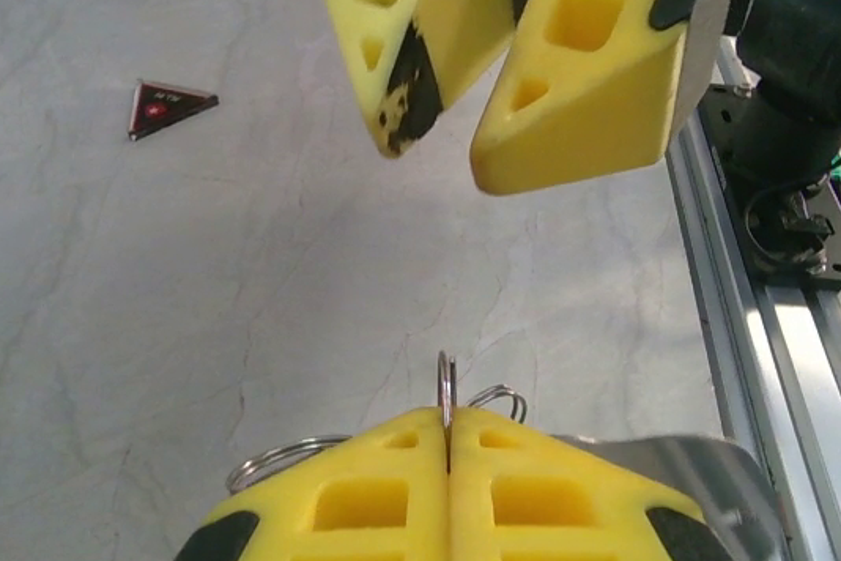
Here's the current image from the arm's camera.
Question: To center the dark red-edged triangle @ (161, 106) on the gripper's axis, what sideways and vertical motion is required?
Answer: left: 8.3 inches / down: 2.3 inches

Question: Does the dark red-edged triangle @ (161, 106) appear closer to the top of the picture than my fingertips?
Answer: yes

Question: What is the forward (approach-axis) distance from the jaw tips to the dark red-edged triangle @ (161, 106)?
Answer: 14.9 inches

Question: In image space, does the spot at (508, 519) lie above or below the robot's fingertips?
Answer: below

